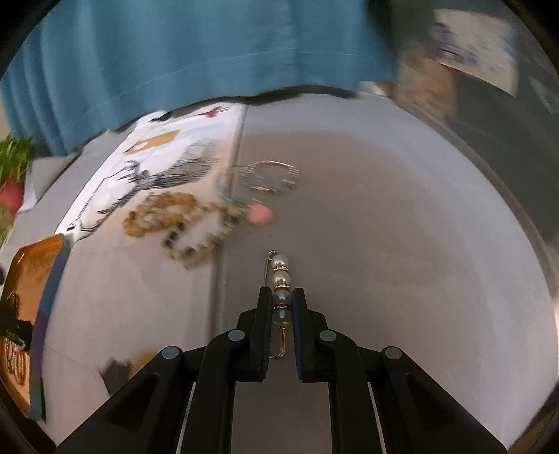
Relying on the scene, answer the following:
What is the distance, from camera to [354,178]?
0.660ft

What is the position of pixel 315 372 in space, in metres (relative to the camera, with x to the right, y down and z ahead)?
(0.013, 0.048, 0.065)

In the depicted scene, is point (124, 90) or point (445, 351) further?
point (124, 90)

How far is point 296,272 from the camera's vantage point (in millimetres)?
142

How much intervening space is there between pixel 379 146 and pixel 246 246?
0.218 m

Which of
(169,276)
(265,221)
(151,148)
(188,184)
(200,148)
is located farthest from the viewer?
(151,148)

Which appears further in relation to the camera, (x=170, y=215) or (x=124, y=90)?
(x=124, y=90)

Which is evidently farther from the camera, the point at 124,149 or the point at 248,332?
the point at 124,149

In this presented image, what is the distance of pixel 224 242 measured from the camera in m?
0.163

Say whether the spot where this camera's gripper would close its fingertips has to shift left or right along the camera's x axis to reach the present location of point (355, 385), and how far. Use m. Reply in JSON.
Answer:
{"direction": "right", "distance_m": 0.022}

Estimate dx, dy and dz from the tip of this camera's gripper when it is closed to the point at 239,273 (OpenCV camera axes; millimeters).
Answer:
(-29, -11, 15)

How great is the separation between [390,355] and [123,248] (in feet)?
0.719

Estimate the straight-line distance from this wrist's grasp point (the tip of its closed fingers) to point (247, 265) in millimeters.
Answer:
34

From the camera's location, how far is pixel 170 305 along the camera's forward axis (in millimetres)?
130

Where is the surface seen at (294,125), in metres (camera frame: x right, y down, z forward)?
(0.022, -0.169, 0.298)

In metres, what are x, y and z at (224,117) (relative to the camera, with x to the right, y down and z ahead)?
(-0.105, -0.227, 0.356)

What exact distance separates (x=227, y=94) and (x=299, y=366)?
0.489 m

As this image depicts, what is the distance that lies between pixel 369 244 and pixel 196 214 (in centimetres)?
14.9

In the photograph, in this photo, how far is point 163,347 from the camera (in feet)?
0.365

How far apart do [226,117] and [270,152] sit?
0.607 ft

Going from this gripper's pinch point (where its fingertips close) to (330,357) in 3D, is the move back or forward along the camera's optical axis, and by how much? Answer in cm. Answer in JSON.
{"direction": "back", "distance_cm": 5.9}

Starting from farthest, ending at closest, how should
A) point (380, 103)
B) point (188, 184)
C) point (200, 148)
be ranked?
point (380, 103) > point (200, 148) > point (188, 184)

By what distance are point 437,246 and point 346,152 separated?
0.502ft

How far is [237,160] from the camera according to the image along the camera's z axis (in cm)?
24.0

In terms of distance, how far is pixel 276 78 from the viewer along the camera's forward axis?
0.339 metres

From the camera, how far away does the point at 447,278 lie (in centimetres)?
12.3

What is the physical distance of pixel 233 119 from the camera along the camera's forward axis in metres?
0.342
